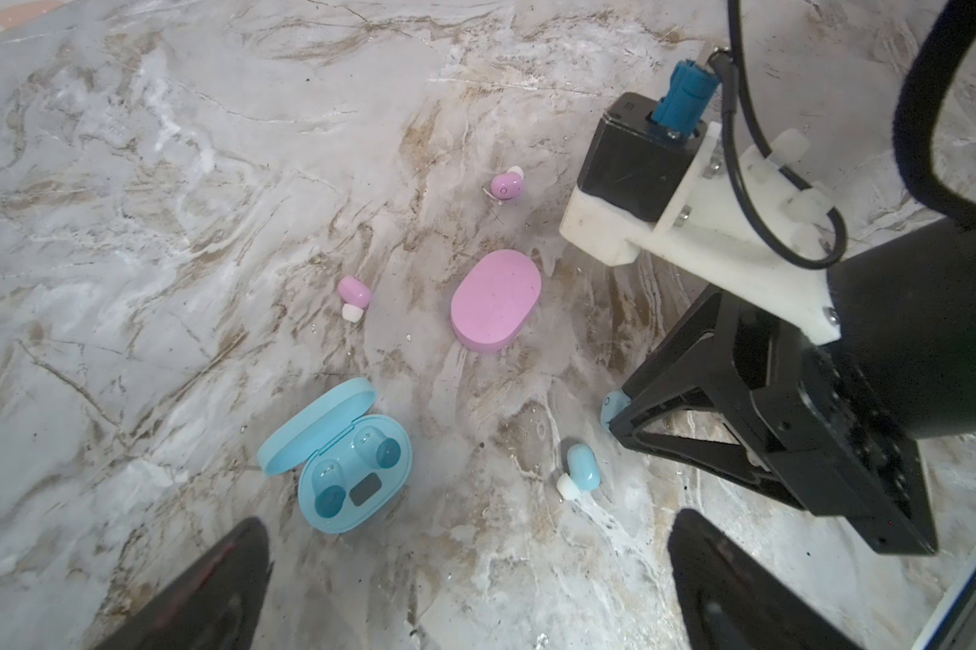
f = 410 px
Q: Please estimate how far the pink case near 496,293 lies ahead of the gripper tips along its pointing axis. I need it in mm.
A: ~145 millimeters
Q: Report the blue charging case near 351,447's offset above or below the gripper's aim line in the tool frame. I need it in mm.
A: 64 millimeters down
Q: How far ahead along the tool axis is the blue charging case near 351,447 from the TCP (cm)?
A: ~9.5 centimeters
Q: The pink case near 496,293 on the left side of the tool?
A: no
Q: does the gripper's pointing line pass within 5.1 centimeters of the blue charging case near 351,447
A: no
